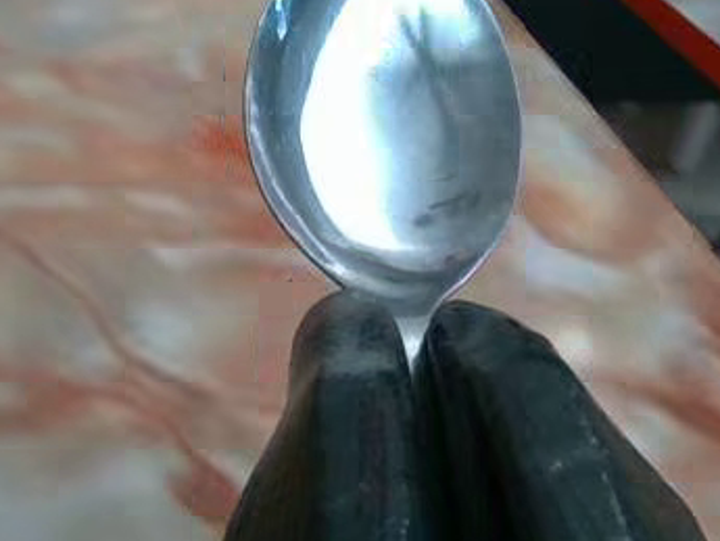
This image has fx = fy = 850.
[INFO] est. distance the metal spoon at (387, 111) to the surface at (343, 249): 2.1cm.
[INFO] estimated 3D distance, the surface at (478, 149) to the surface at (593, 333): 12.1cm.
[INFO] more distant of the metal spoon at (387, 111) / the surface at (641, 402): The surface at (641, 402).
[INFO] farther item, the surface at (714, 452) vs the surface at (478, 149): The surface at (714, 452).
